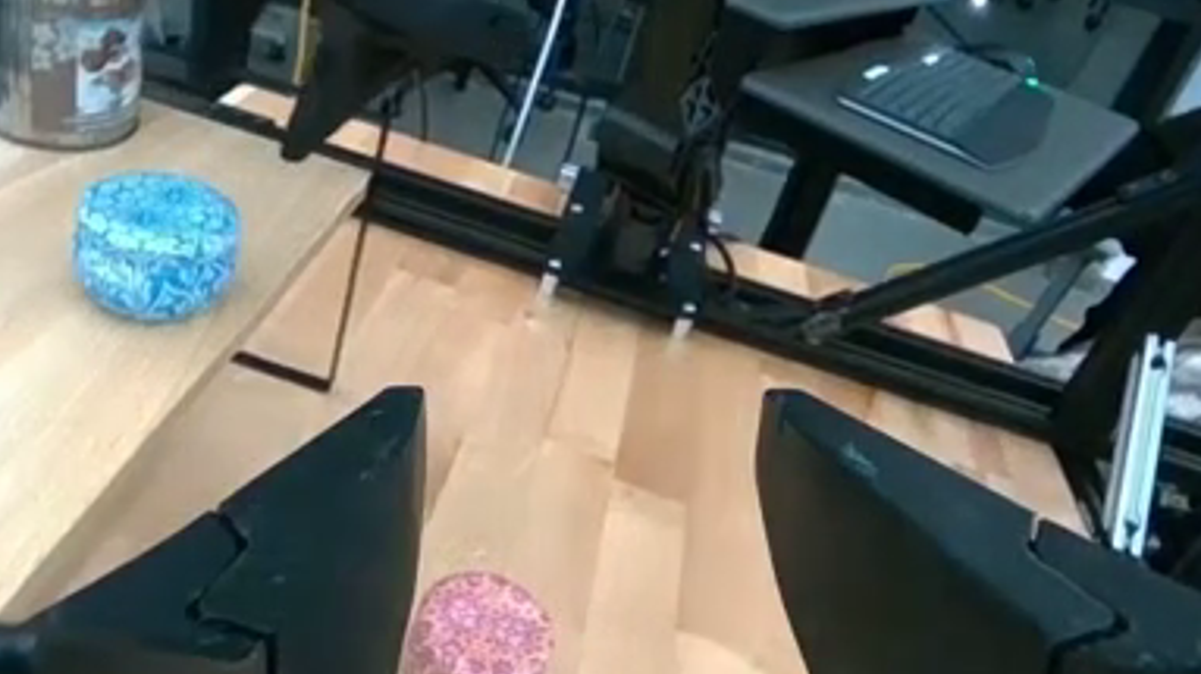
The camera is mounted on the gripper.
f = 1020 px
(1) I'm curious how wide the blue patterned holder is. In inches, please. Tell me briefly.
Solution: Edge to edge, the blue patterned holder spans 2.4 inches.
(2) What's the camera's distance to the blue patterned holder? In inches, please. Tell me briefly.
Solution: The z-distance from the camera to the blue patterned holder is 15.3 inches.
